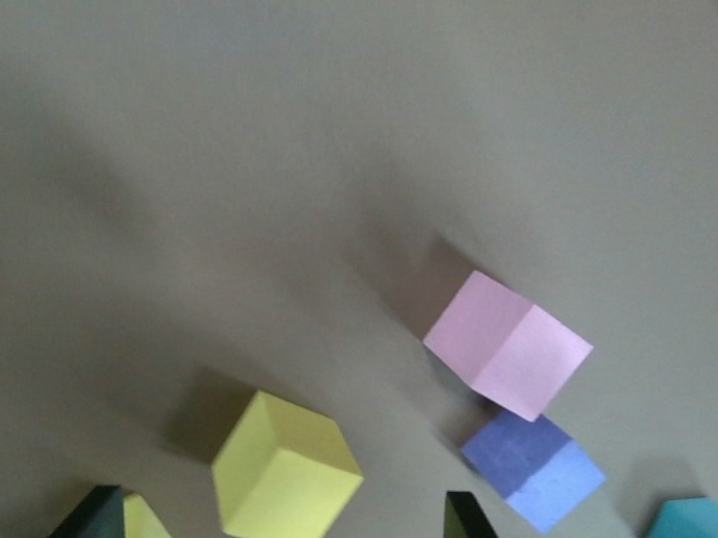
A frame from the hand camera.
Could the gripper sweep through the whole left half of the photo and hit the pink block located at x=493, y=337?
no
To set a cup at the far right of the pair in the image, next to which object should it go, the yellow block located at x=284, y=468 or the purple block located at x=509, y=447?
the purple block
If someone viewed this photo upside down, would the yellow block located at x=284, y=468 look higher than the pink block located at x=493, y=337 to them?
yes
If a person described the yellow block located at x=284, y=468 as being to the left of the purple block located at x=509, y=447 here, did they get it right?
yes
